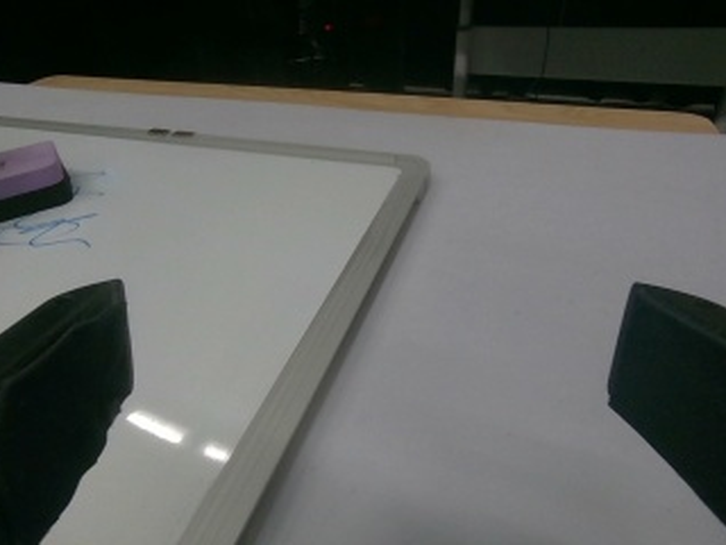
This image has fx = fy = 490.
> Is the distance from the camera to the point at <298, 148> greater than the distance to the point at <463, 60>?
No.
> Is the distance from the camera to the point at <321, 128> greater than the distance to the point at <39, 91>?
No.
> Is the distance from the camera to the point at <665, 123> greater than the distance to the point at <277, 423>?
Yes.
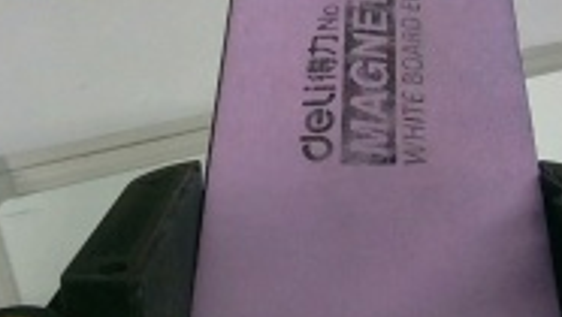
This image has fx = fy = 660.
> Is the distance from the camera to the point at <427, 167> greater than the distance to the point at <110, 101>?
No.
